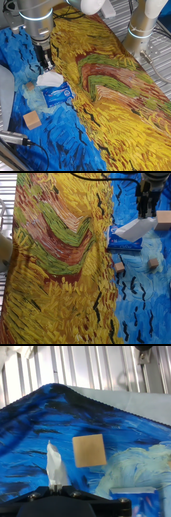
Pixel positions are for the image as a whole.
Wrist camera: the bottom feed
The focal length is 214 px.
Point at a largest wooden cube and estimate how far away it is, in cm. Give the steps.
Pixel: (89, 450)
Endpoints: (87, 435), (91, 466)
Span in the image = sqrt((91 - 87)**2 + (466 - 435)**2) = 31 px
Actual span ~ 6.0 cm
Distance from the camera = focal length * actual span / span in the image = 214 * 6.0 / 31 = 41.4 cm
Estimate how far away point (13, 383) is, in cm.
48.8
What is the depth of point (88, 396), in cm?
45.6
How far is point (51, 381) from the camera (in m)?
0.488
